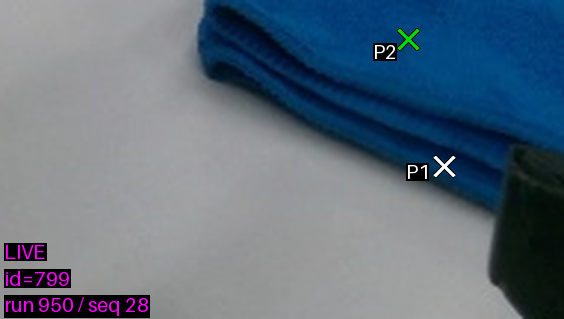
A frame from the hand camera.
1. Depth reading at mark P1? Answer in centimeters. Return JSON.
{"answer_cm": 18.6}
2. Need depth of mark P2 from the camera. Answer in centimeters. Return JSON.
{"answer_cm": 20.2}
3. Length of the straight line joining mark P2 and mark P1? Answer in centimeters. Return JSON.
{"answer_cm": 4.1}
